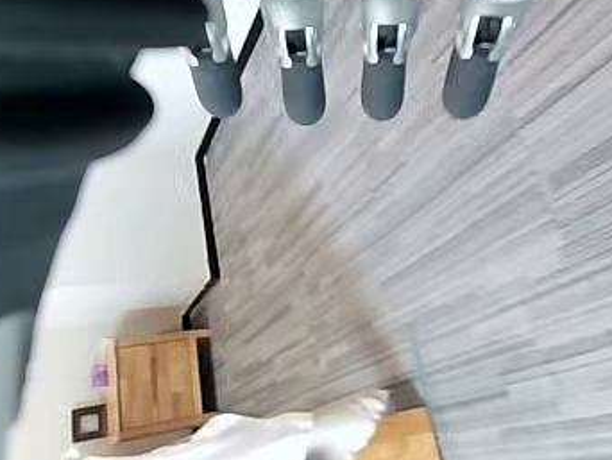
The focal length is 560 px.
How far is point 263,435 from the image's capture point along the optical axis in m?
0.861

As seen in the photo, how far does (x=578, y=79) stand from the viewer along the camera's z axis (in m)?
0.713

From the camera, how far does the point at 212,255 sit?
182.6cm

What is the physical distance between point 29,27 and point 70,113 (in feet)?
0.050

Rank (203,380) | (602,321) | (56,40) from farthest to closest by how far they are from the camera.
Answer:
(203,380) → (602,321) → (56,40)

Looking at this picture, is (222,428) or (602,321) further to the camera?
(222,428)

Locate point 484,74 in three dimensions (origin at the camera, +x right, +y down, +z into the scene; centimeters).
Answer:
(4.4, -3.9, 13.8)

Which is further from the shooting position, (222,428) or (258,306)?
(258,306)

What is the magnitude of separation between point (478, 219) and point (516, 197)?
0.078 metres

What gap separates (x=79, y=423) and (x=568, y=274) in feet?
5.600

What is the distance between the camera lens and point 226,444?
85.0 cm

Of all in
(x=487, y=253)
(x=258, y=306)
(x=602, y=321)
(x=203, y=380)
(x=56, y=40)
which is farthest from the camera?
(x=203, y=380)

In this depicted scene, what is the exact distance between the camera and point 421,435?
98.4cm

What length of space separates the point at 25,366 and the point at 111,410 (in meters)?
1.818

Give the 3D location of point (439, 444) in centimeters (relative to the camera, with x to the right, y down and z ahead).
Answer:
(23.2, 37.1, 99.8)

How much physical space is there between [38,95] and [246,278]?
1598 mm

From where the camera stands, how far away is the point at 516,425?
853 mm

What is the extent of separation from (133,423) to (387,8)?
1836 mm

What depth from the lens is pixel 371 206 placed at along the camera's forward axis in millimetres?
1104

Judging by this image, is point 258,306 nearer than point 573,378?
No

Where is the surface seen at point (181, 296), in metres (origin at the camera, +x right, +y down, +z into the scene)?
(-0.414, 0.219, 1.909)

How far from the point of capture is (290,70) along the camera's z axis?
6.62 inches

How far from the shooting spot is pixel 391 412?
3.610 ft
